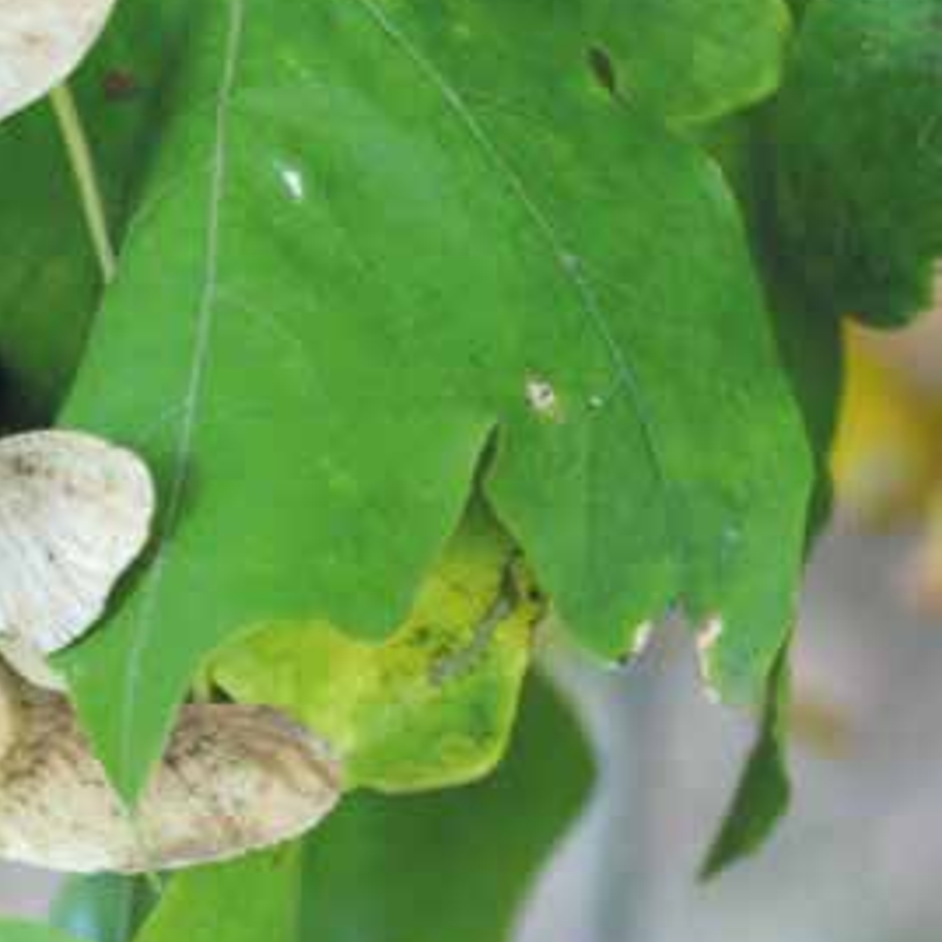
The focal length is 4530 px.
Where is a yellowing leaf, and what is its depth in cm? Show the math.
Position in the image: (411, 670)
Opposite edges: (243, 698), (537, 621)
Apparent span = √((537 − 243)² + (698 − 621)²) = 304 px
True span ≈ 1.8 cm
Distance = focal length × true span ÷ apparent span = 4530 × 1.8 ÷ 304 = 26.8 cm
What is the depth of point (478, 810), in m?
0.334
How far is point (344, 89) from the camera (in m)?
0.261
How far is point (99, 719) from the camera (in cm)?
23.4
